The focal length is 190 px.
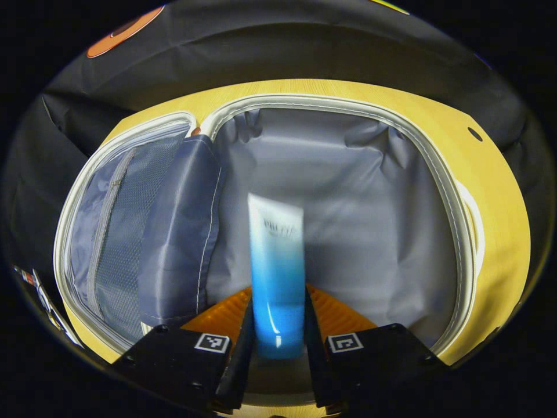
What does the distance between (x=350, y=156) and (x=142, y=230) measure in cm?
21.9

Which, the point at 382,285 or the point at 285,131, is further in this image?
the point at 285,131

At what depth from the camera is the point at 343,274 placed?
13.7 centimetres

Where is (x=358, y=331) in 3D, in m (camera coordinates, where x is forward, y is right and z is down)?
(0.068, 0.040, 0.071)

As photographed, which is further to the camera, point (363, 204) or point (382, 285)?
point (363, 204)

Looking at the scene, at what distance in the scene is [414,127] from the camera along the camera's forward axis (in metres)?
0.120

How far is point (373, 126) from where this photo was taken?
150 mm

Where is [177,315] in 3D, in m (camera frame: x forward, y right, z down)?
(0.083, -0.063, 0.074)

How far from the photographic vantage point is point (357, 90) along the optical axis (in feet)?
0.903

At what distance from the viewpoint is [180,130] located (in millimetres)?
165

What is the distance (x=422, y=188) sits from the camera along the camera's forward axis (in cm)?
12.6

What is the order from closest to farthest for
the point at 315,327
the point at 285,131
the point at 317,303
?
the point at 315,327, the point at 317,303, the point at 285,131

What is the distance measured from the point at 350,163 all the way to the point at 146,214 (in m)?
0.206

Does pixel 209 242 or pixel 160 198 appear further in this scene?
pixel 209 242

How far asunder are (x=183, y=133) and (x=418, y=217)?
0.823 feet

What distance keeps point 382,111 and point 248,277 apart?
0.692 feet

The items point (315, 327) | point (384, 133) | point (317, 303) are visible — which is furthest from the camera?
point (384, 133)

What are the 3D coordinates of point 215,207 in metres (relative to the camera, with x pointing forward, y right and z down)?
(0.140, -0.050, -0.001)

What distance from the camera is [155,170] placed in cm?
15.0

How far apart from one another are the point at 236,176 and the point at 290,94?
0.351 feet

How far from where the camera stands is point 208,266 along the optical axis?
12.5cm

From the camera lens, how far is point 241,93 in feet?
0.961

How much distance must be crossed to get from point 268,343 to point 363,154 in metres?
0.212
